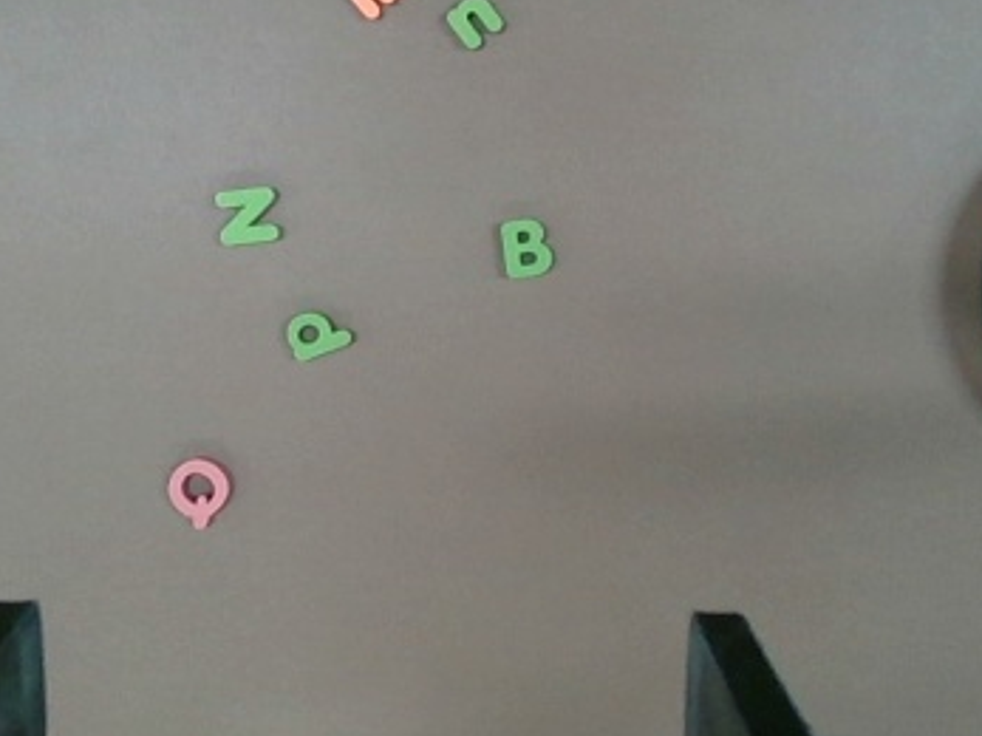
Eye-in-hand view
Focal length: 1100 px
**Robot self-check: advance 0.2 m in gripper direction; still short of the small green foam letter near (x=524, y=236)?**
yes

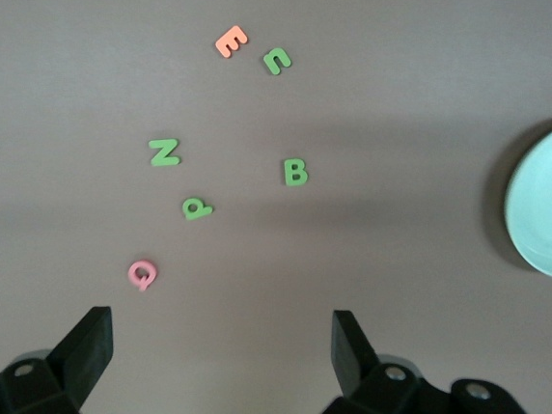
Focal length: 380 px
**Robot self-check: advance 0.5 m in gripper direction; still short of the small green foam letter near (x=295, y=175)?**
no

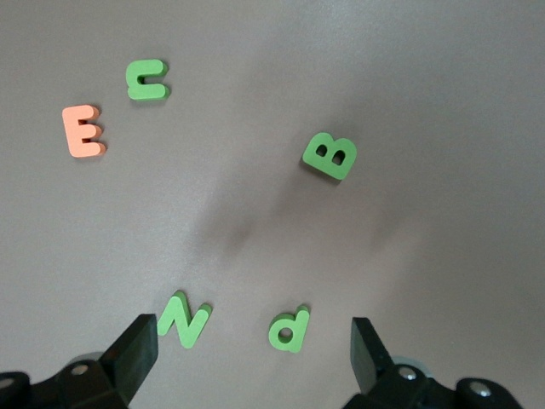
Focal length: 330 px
**Robot self-check: advance 0.089 m in gripper direction; still short of the small green foam letter near (x=176, y=313)?**
no

